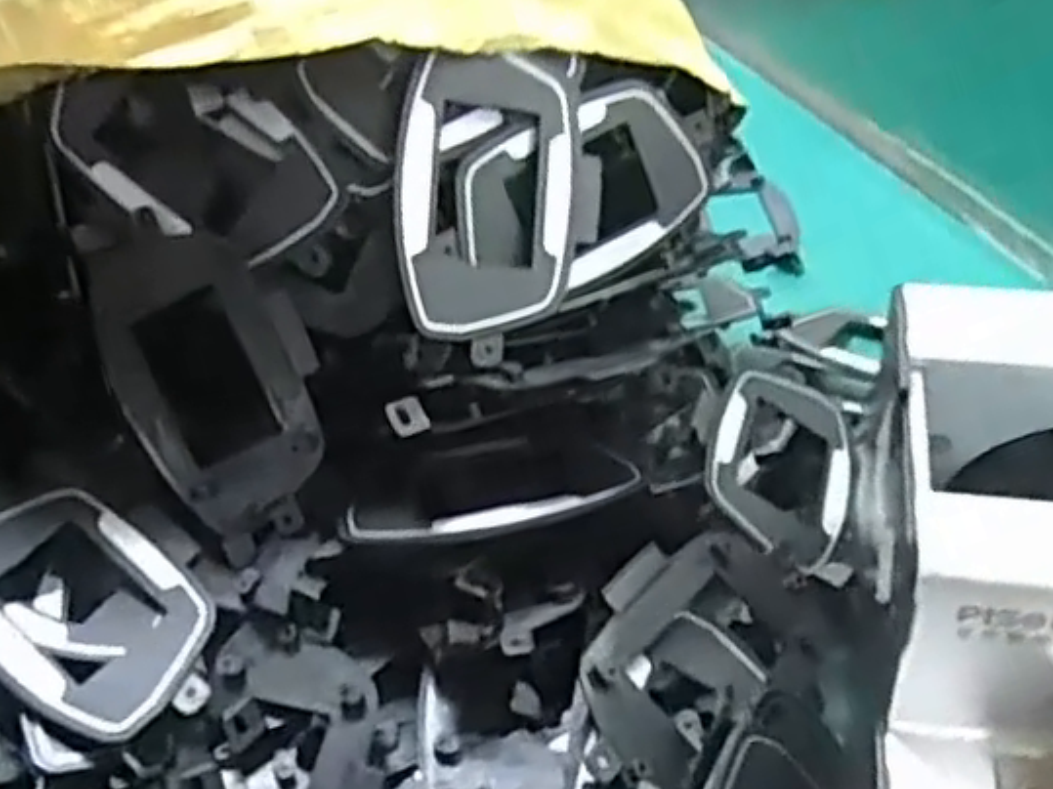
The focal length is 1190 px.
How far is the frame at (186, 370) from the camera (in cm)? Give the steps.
Edges: (125, 228), (251, 550)
Physical span: about 11.5 cm
Apparent span = sqrt((251 - 125)^2 + (550 - 228)^2) = 346 px
Distance = focal length * physical span / apparent span = 1190 * 11.5 / 346 = 39.6 cm
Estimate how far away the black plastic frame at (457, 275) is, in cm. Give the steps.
Edges: (485, 55), (485, 336)
Physical span: about 9.4 cm
Apparent span = 336 - 55 = 281 px
Distance = focal length * physical span / apparent span = 1190 * 9.4 / 281 = 39.8 cm
